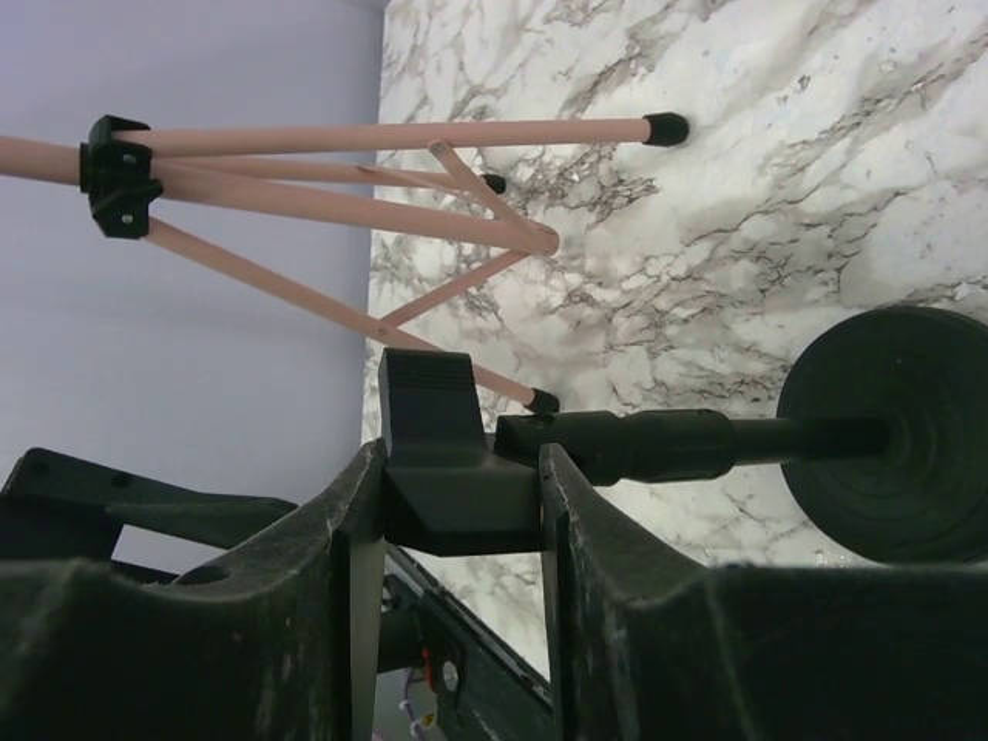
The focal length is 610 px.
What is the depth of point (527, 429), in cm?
19.1
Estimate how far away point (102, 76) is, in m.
0.713
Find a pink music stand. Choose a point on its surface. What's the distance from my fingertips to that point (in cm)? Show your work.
Where the fingertips would meet: at (474, 454), depth ≈ 14.9 cm
Pink music stand: at (128, 162), depth ≈ 29.4 cm
Ahead = object depth - fingertip depth = 29.4 - 14.9 = 14.5 cm
Right of the fingertips ≈ -17.6 cm
Down from the fingertips ≈ -12.4 cm
Total distance = √(ahead² + right² + down²) = √(14.5² + (-17.6)² + (-12.4)²) = 26.0 cm
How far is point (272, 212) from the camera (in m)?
0.352
